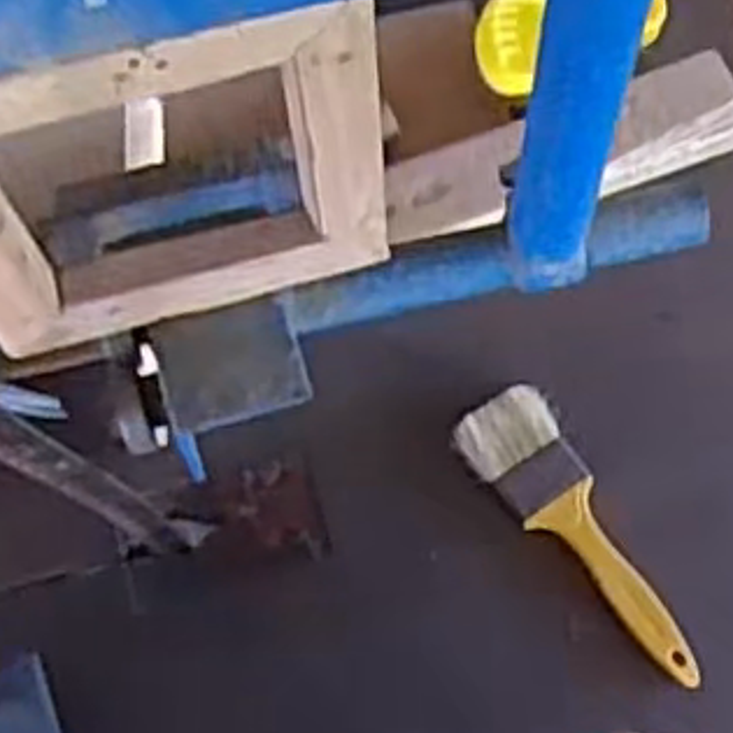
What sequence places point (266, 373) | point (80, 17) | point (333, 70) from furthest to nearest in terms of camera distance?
1. point (266, 373)
2. point (333, 70)
3. point (80, 17)

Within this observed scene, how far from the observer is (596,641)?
0.69 metres

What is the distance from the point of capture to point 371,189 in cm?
46.1

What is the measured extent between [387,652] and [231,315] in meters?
0.26

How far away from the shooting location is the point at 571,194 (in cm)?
45.7

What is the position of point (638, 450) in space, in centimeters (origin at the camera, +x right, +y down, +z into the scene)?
(14.9, 4.6, 72.8)

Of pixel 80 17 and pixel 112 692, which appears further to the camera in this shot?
pixel 112 692

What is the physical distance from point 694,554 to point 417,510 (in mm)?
150

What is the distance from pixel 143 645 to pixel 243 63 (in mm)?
395

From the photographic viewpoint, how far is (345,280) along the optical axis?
50.8 cm

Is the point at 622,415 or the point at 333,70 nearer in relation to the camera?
the point at 333,70

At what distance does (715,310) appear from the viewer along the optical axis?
2.424ft

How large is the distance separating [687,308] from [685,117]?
11.2 cm

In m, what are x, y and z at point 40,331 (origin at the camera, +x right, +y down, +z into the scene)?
(-0.113, -0.012, 0.478)

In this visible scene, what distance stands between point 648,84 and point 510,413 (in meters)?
0.21

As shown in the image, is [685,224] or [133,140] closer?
[685,224]

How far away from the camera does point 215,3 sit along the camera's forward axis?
0.827ft

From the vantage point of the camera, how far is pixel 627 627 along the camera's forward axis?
69.1 centimetres

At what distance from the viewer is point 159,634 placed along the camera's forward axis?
69.4 centimetres

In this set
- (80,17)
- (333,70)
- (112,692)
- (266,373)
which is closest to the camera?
(80,17)

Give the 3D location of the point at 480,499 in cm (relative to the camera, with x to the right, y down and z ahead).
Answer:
(6.1, 7.0, 71.4)

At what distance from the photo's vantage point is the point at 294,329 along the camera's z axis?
19.75 inches

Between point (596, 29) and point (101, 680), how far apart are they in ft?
1.46
